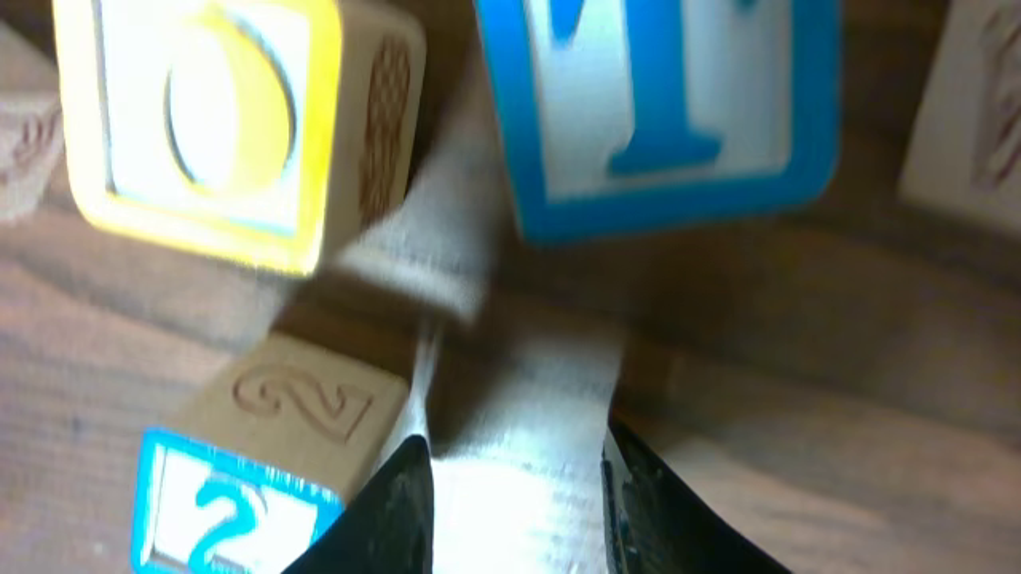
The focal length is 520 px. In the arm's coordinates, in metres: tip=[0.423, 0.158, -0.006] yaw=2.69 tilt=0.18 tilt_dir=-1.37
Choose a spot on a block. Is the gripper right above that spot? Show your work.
Block: at (240, 98)
Where the gripper would land: (507, 457)
Error right in the image: about -0.024 m
Error up in the image: about 0.063 m
Image right, in the arm's axes = (cos(yaw), sin(yaw)) = (cos(2.69), sin(2.69)) = (-0.900, 0.436)
Image up, in the arm's axes = (-sin(yaw), cos(yaw)) = (-0.436, -0.900)
Move = error right * image right + error up * image up = -0.024 * (-0.900, 0.436) + 0.063 * (-0.436, -0.900) = (-0.006, -0.067) m
Target = tip + move = (0.423, 0.158) + (-0.006, -0.067) = (0.417, 0.091) m
Length of the move = sqrt((-0.006)^2 + (-0.067)^2) = 0.067 m
Lined up (within 0.02 m)? 0.067 >= 0.02, so no
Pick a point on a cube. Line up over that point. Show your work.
Cube: at (667, 98)
Where the gripper would land: (507, 457)
Error right in the image: about 0.018 m
Error up in the image: about 0.063 m
Image right, in the arm's axes = (cos(yaw), sin(yaw)) = (cos(2.69), sin(2.69)) = (-0.900, 0.436)
Image up, in the arm's axes = (-sin(yaw), cos(yaw)) = (-0.436, -0.900)
Move = error right * image right + error up * image up = 0.018 * (-0.900, 0.436) + 0.063 * (-0.436, -0.900) = (-0.044, -0.049) m
Target = tip + move = (0.423, 0.158) + (-0.044, -0.049) = (0.379, 0.109) m
Length of the move = sqrt((-0.044)^2 + (-0.049)^2) = 0.066 m
Lined up before the move (within 0.02 m)? 0.066 >= 0.02, so no
